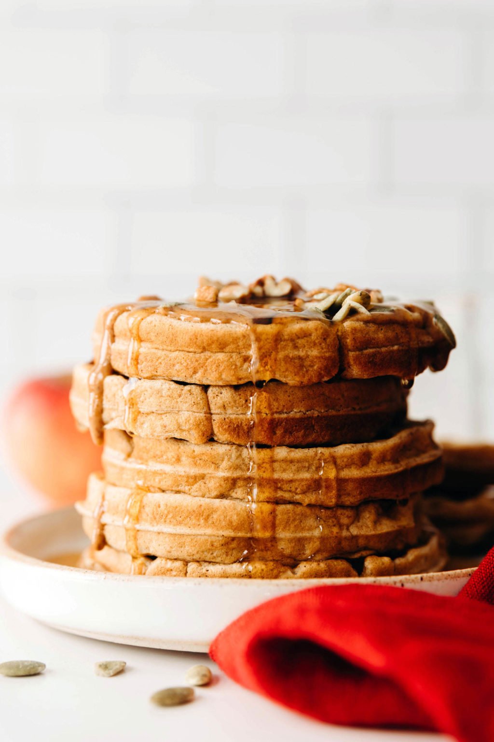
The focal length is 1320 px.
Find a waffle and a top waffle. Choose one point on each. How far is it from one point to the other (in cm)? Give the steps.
Waffle: at (260, 433), depth ≈ 39.3 cm
Top waffle: at (267, 338), depth ≈ 38.5 cm
Difference across the image ≈ 2.8 cm
Depth difference = 39.3 − 38.5 = 0.8 cm
Distance = √(difference across the image² + depth difference²) = √(2.8² + 0.8²) = 2.9 cm
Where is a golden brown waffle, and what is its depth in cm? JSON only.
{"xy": [275, 570], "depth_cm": 39.0}
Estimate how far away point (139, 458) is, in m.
0.408
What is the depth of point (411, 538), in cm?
41.8
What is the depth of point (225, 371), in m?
0.388
